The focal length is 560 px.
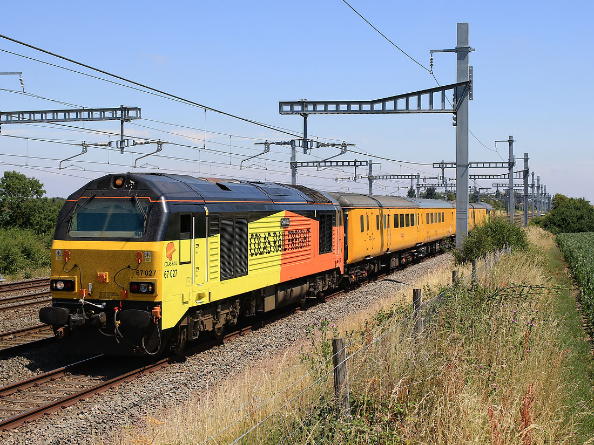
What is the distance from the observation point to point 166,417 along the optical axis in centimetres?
721

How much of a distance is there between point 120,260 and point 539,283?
30.0ft

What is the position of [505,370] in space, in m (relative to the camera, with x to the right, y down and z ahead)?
(2.55, 1.81, 6.90)

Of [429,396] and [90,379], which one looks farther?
[90,379]

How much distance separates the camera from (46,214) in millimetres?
45450

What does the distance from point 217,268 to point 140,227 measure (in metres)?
1.90

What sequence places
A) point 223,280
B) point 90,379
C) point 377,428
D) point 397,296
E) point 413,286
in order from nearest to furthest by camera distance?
1. point 377,428
2. point 90,379
3. point 223,280
4. point 397,296
5. point 413,286

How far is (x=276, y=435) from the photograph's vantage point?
5096 millimetres

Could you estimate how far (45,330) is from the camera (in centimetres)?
1247

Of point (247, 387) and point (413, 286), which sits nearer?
point (247, 387)

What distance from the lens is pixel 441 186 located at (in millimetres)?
59636

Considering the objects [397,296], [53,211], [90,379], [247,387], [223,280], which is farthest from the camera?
[53,211]

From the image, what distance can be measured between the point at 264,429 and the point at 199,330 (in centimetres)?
557

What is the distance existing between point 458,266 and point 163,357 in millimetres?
10200

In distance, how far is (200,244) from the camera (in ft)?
33.1

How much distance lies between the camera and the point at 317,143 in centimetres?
2624

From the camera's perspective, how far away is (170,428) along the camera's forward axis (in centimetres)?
584

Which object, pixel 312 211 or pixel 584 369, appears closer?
pixel 584 369

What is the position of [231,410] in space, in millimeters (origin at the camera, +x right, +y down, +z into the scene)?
(-697, 2011, 6021)

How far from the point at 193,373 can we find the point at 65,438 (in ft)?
9.59

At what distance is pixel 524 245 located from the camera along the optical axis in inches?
806

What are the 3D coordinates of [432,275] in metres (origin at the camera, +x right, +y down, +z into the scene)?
(4.09, 1.60, 17.05)

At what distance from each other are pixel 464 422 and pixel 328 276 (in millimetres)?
12231
